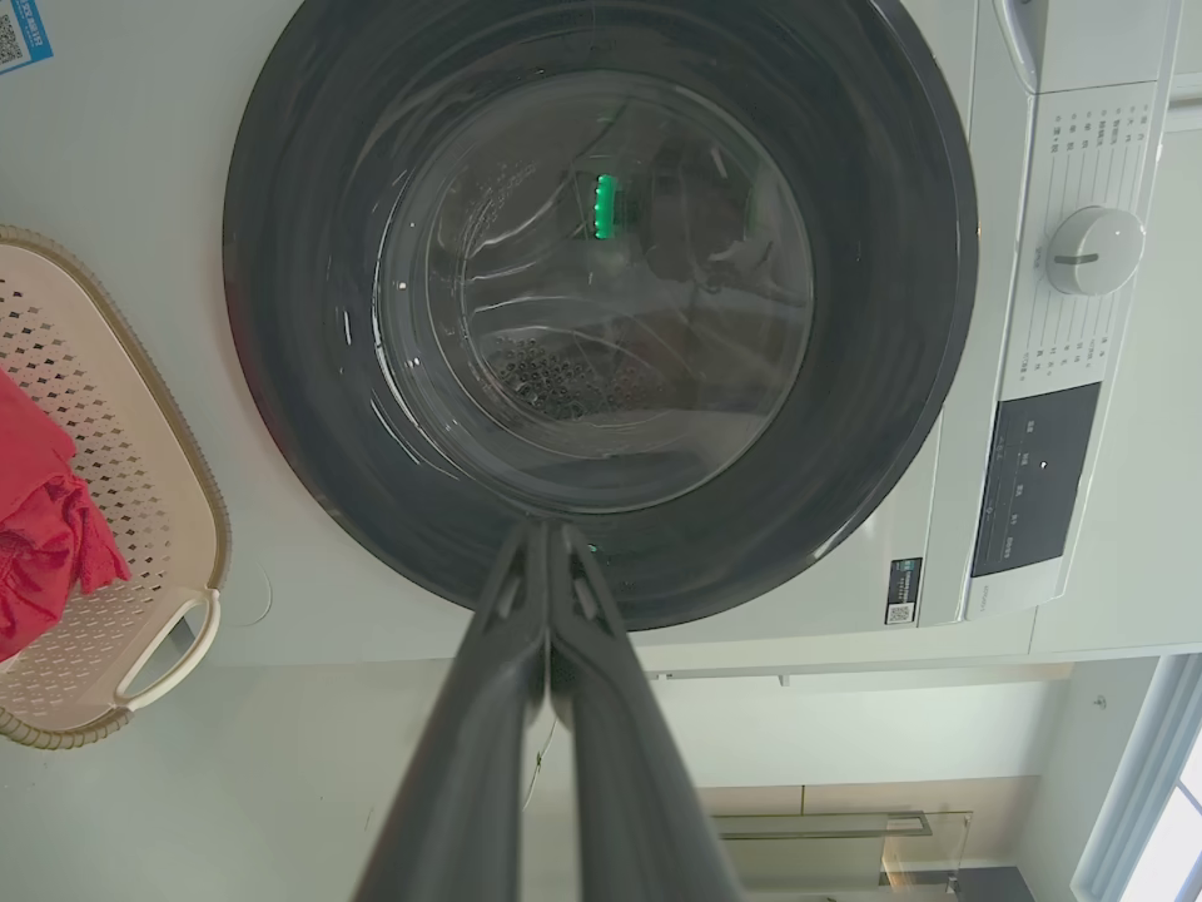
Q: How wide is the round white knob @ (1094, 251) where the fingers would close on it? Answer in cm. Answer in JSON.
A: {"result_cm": 5.2}
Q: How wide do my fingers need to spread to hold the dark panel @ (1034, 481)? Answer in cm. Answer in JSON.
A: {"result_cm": 6.1}
